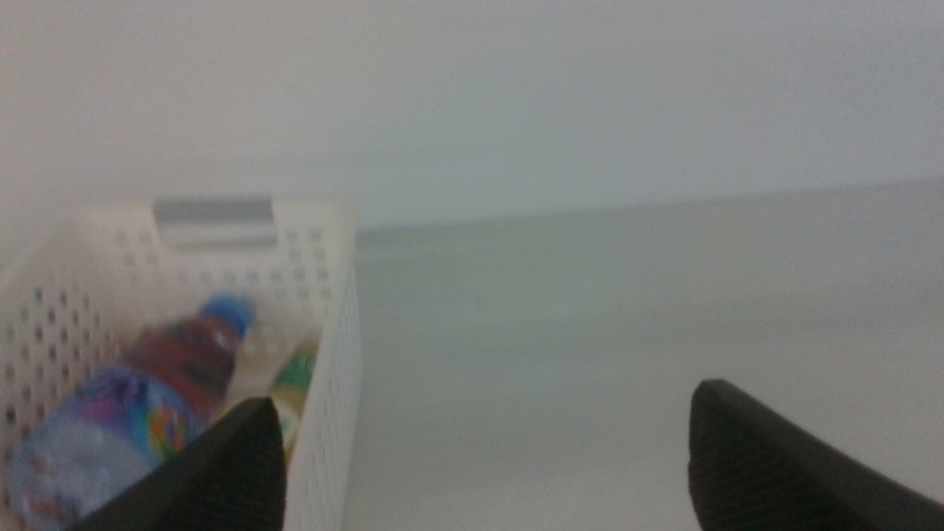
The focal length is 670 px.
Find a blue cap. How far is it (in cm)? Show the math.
Position in the image: (227, 307)
Edge pixels: (211, 298), (251, 323)
Size in the image = sqrt((251 - 211)^2 + (323 - 298)^2) = 47 px
Real size: about 3.1 cm
Depth = focal length * real size / size in the image = 670 * 3.1 / 47 = 44.2 cm
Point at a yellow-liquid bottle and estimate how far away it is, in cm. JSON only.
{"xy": [292, 381], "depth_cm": 41.5}
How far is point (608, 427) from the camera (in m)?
0.456
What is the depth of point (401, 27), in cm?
54.3
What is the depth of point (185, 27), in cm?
52.0
